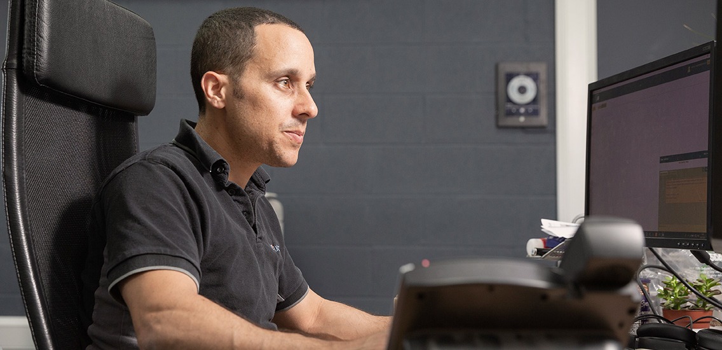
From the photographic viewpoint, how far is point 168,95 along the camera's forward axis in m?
2.74

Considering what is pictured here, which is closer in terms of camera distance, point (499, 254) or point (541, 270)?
point (541, 270)

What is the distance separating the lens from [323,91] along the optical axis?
8.84ft

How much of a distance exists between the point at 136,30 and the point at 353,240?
1.59 m

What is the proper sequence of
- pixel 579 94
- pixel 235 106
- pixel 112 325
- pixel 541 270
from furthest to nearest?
pixel 579 94, pixel 235 106, pixel 112 325, pixel 541 270

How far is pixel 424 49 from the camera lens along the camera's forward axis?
2.69m

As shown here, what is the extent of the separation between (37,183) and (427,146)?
6.10 feet

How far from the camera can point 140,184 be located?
1029 millimetres

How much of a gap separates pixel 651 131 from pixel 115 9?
1056 mm

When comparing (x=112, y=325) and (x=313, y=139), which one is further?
(x=313, y=139)

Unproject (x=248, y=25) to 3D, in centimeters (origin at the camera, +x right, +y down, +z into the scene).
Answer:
(-24, -32, 141)

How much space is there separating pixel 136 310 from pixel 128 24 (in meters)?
0.57

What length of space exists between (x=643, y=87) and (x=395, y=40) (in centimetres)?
149

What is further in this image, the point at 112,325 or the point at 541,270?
the point at 112,325

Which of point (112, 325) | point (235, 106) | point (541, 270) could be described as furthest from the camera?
point (235, 106)

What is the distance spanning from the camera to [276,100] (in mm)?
1395

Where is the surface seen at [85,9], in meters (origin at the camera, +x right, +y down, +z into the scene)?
(-0.46, -0.28, 1.09)

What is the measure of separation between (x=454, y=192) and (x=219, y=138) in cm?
145

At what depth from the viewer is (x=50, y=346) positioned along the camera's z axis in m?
0.94

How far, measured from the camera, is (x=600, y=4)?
8.73 feet

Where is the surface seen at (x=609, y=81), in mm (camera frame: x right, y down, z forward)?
(556, -210, 1456)

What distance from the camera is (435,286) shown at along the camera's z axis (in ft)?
1.53

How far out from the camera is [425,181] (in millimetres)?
2678
